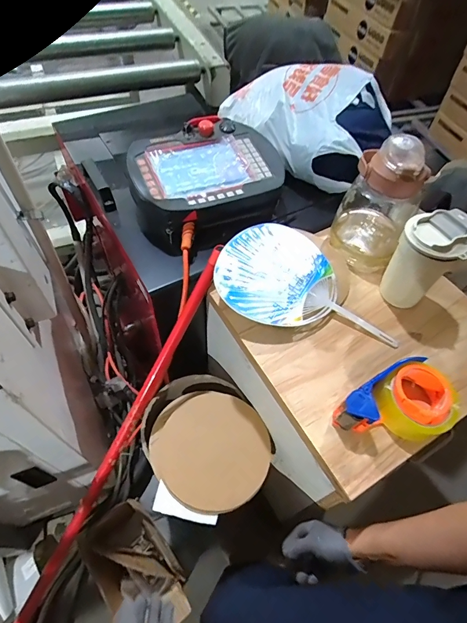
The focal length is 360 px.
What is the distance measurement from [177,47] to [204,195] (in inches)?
23.59

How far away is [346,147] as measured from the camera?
26.23 inches

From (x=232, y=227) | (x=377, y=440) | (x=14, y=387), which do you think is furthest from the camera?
(x=232, y=227)

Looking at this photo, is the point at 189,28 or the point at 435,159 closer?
the point at 189,28

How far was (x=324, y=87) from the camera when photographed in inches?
29.35

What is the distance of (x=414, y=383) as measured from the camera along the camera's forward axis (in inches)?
21.10

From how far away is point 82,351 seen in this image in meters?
0.939

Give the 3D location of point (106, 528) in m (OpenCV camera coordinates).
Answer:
(-0.257, 0.441, 0.739)

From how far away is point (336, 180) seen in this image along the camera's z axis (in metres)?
0.697

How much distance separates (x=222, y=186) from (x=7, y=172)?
333 millimetres

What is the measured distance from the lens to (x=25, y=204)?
52.2 centimetres

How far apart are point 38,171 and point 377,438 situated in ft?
5.864

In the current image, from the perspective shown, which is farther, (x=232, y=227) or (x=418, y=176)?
(x=232, y=227)

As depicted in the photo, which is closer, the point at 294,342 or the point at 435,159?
the point at 294,342

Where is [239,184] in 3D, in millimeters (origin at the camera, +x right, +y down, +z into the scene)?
(10, -234, 671)

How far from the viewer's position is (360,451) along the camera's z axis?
0.488m

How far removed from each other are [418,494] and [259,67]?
3.753ft

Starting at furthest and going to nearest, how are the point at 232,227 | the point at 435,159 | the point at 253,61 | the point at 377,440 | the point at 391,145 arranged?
1. the point at 435,159
2. the point at 253,61
3. the point at 232,227
4. the point at 391,145
5. the point at 377,440

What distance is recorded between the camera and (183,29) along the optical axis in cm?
93.8

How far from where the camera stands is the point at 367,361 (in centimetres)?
56.9

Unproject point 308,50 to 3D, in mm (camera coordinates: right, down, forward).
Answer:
(184, -641, 893)

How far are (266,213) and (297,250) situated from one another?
10.5 cm

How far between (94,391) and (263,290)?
22.91 inches
